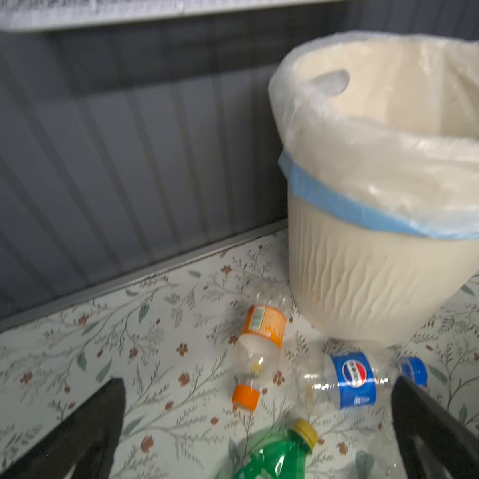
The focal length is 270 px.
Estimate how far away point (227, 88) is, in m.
0.382
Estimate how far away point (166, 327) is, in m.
0.414
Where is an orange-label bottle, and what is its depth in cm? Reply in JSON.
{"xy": [265, 320], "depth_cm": 35.2}
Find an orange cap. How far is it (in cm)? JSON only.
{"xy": [246, 394], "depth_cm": 30.9}
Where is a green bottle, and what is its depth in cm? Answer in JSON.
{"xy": [278, 461], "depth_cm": 27.7}
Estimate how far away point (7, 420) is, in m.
0.338
